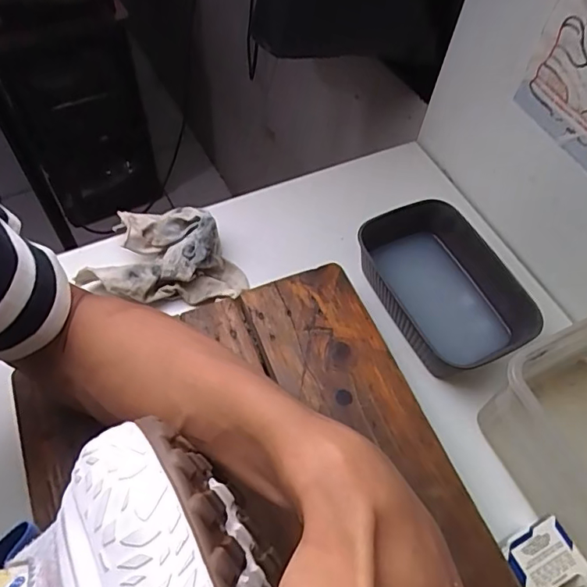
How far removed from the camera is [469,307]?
490mm

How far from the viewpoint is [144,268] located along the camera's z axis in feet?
1.505

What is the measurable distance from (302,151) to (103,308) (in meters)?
0.989

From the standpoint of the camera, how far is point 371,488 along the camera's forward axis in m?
0.159

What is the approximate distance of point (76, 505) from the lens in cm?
18.4

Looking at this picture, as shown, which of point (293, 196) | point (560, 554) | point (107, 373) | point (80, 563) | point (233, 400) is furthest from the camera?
point (293, 196)

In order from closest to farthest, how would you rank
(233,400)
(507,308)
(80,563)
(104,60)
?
1. (80,563)
2. (233,400)
3. (507,308)
4. (104,60)

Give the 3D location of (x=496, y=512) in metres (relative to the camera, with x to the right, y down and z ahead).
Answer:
(0.191, 0.206, 0.475)

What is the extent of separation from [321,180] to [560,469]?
14.42 inches

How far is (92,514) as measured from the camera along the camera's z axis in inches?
6.88

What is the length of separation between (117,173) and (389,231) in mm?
1080

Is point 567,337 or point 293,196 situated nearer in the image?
point 567,337

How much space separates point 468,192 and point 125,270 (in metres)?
0.390

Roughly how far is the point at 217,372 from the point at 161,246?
275 mm

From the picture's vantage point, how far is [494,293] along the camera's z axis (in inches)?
18.90

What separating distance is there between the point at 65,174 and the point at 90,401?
1.184 m

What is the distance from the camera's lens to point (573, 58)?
1.343ft

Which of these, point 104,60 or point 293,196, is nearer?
point 293,196

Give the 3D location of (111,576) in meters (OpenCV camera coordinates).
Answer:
(-0.057, 0.089, 0.159)

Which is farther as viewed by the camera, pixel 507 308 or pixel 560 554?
pixel 507 308

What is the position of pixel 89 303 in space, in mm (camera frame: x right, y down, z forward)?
(-127, 6, 313)

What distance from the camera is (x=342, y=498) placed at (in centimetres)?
15.6

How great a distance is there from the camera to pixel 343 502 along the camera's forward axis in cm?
15.5
